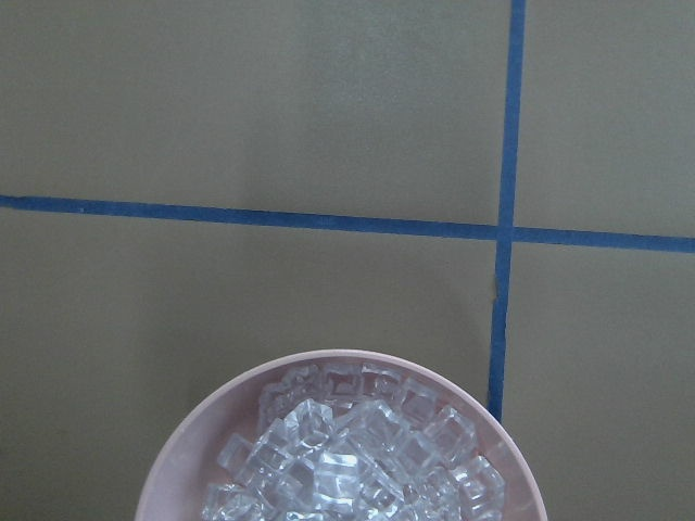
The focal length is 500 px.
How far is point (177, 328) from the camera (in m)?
0.344
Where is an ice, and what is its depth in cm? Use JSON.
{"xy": [452, 431], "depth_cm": 28.0}
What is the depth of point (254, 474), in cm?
28.6
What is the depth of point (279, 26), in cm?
34.8
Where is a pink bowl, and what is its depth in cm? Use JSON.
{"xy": [185, 467], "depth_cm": 27.3}
